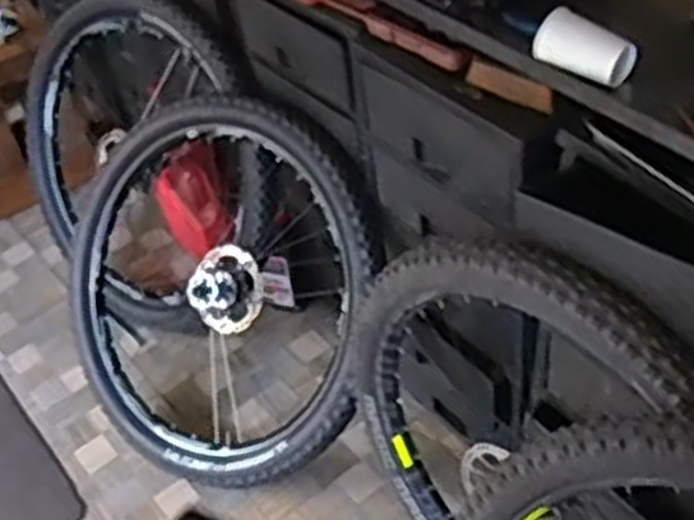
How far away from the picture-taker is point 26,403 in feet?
6.377

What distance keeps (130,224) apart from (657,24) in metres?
1.350

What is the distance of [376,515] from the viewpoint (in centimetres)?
161.6

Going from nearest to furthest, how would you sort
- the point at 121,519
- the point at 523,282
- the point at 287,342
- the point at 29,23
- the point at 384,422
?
the point at 523,282
the point at 384,422
the point at 121,519
the point at 287,342
the point at 29,23

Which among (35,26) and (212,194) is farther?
(35,26)

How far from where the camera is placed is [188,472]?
1.728 meters

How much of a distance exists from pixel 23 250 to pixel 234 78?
847mm

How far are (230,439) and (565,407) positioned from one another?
0.627 m

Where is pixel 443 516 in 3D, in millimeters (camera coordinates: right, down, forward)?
(151, 404, 1521)

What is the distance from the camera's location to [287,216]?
6.346ft

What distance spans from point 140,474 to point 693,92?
126.4cm

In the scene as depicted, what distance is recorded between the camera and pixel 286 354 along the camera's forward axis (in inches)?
79.13

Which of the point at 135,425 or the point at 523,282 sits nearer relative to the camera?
the point at 523,282

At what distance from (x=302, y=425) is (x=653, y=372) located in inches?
29.65

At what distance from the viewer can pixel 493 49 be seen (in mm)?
1152

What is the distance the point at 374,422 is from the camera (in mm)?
1513

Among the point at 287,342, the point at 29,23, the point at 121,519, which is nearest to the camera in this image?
the point at 121,519

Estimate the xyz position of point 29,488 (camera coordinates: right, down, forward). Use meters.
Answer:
(-0.582, 0.421, 1.795)

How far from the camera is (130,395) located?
1818 mm

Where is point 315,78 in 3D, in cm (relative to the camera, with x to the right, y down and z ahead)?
(-5.1, -29.6, 157.9)

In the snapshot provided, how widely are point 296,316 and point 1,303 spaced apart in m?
0.681

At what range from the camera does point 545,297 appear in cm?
108.4

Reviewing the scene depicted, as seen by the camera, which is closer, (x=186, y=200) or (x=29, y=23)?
(x=186, y=200)
